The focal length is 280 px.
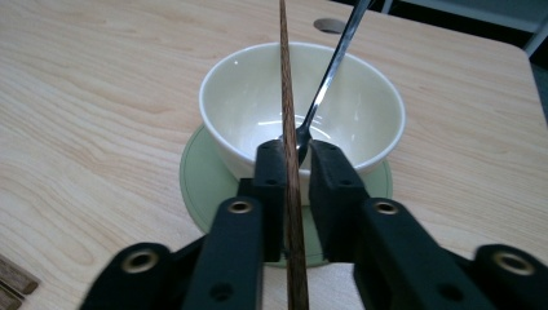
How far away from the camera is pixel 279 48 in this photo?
20.5cm

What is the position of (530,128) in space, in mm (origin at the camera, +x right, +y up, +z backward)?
(245, 25, -266)

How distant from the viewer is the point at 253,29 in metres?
0.37

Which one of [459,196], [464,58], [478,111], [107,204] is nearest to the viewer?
[107,204]

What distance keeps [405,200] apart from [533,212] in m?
0.09

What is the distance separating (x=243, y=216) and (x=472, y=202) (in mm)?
210

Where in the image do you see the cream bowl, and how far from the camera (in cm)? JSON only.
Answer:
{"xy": [220, 83], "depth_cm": 18.3}

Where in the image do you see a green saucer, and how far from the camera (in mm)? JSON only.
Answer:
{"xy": [198, 175], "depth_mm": 205}

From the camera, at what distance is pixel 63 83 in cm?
27.3

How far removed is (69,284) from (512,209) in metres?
0.30

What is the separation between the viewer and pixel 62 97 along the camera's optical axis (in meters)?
0.26

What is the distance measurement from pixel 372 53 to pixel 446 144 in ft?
0.50

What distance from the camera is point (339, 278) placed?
0.17 meters

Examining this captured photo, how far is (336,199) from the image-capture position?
7.6 cm

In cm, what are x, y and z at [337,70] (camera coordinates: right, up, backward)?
(4.7, 6.2, -20.6)

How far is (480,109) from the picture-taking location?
282mm

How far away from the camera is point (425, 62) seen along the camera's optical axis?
1.102 ft

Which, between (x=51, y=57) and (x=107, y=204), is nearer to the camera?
(x=107, y=204)

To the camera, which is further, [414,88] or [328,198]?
[414,88]

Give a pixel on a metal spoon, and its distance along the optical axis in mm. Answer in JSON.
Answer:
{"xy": [328, 71], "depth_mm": 199}
